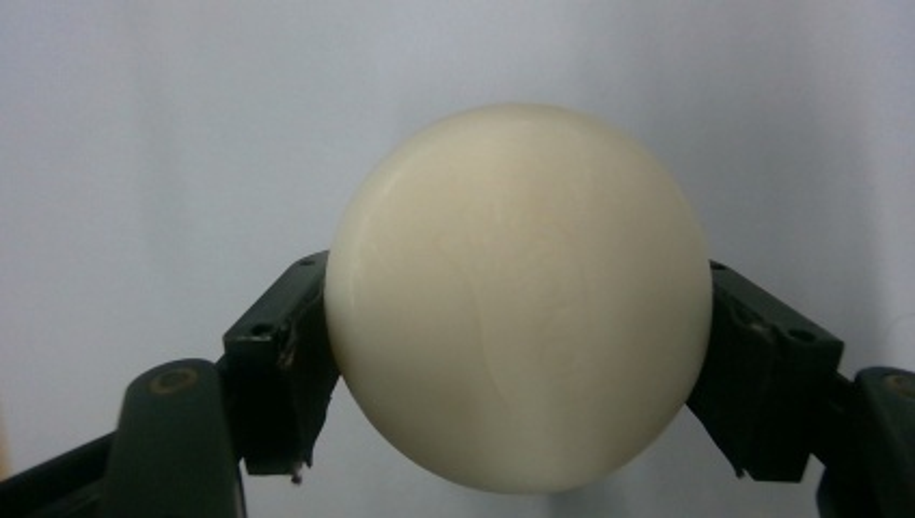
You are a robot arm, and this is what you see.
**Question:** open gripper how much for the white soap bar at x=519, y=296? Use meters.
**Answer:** It's about 0.055m across.

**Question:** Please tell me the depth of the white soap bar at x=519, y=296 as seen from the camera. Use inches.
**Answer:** Estimated at 2.4in.

